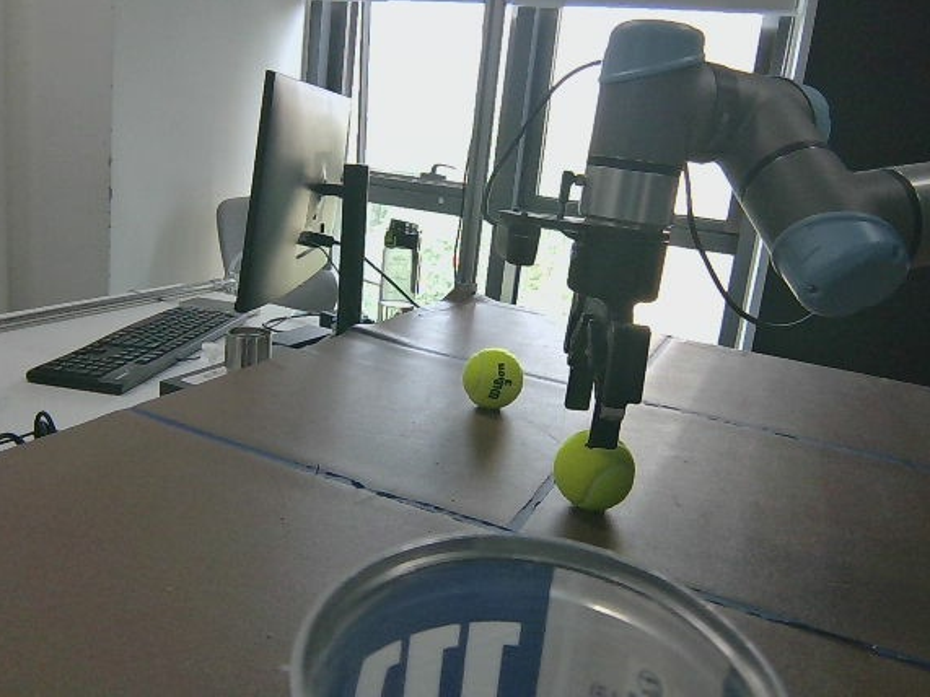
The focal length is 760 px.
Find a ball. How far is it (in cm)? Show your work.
Pixel: (595, 477)
Endpoints: (556, 460), (630, 486)
Span in the image = sqrt((630 - 556)^2 + (486 - 460)^2) = 78 px
True span: about 6.3 cm
Depth = focal length * true span / span in the image = 760 * 6.3 / 78 = 61.4 cm
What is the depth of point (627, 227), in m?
0.56
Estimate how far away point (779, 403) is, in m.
1.00
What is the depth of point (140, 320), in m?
1.36
